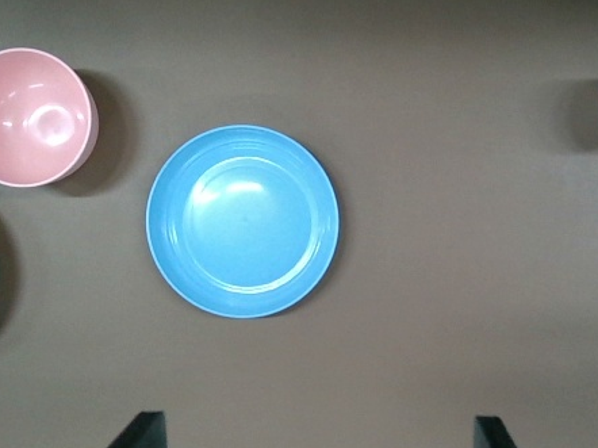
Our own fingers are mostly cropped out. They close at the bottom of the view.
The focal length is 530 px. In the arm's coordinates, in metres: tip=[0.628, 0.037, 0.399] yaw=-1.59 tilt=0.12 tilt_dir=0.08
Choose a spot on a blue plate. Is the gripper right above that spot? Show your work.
Blue plate: at (242, 207)
Where the gripper would land: (350, 293)
Error right in the picture ~ -0.113 m
Error up in the picture ~ 0.094 m
Picture right, in the arm's axes = (cos(yaw), sin(yaw)) = (cos(-1.59), sin(-1.59)) = (-0.019, -1.000)
Picture up, in the arm's axes = (-sin(yaw), cos(yaw)) = (1.000, -0.019)
Move = error right * picture right + error up * picture up = -0.113 * (-0.019, -1.000) + 0.094 * (1.000, -0.019) = (0.096, 0.111) m
Target = tip + move = (0.628, 0.037) + (0.096, 0.111) = (0.724, 0.148) m
Distance to move = sqrt(0.096**2 + 0.111**2) = 0.147 m
Lined up (within 0.02 m)? 0.147 >= 0.02, so no
